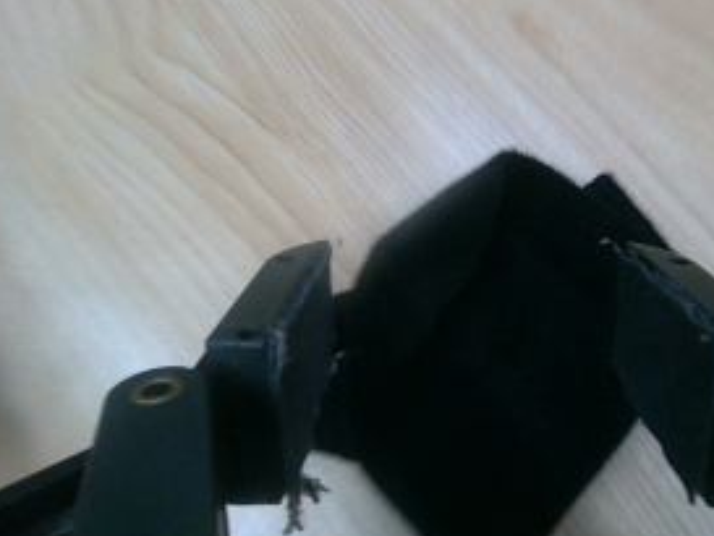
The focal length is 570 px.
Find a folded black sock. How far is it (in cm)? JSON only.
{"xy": [493, 367], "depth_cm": 13.7}
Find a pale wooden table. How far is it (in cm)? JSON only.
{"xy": [126, 105], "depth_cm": 19.2}
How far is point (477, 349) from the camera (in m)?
0.14
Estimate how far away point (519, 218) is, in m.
0.16
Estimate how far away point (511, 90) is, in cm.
18.5
